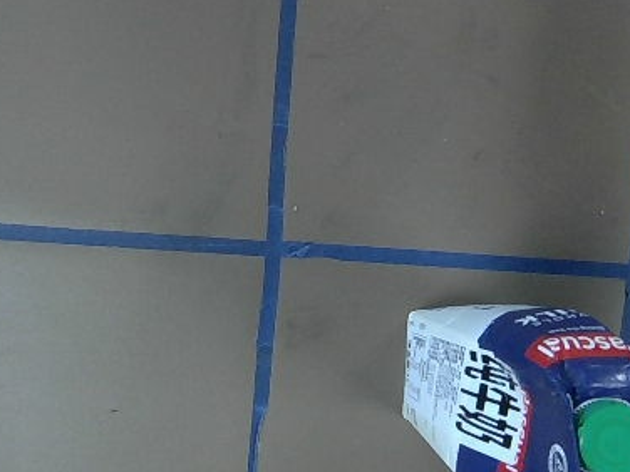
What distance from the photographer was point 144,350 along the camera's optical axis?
1.592 ft

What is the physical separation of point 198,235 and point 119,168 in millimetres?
63

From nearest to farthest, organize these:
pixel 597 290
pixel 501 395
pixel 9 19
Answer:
pixel 501 395
pixel 9 19
pixel 597 290

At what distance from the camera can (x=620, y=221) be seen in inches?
20.44

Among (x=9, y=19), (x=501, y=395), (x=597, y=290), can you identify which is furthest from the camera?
(x=597, y=290)

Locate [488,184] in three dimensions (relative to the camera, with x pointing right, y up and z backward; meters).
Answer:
(0.110, 0.032, -0.507)

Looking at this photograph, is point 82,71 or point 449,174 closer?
point 82,71

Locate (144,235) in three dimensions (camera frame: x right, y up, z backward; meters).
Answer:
(-0.106, 0.001, -0.481)

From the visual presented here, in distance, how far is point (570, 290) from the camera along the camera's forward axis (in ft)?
1.699

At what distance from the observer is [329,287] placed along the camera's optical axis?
0.498 meters

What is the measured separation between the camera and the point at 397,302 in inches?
19.84

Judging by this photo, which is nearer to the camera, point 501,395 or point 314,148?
point 501,395

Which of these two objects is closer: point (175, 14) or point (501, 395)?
point (501, 395)

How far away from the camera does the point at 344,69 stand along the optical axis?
1.611 feet

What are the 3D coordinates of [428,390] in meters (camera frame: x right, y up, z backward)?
(0.066, -0.091, -0.454)

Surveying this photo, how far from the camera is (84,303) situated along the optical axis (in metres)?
0.479

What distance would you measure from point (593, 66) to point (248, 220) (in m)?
0.239

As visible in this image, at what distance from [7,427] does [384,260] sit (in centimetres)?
26.2

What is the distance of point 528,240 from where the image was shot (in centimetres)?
51.2

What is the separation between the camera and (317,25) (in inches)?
19.19

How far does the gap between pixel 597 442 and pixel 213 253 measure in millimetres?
255

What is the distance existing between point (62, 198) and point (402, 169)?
212mm

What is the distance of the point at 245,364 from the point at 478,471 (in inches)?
6.67
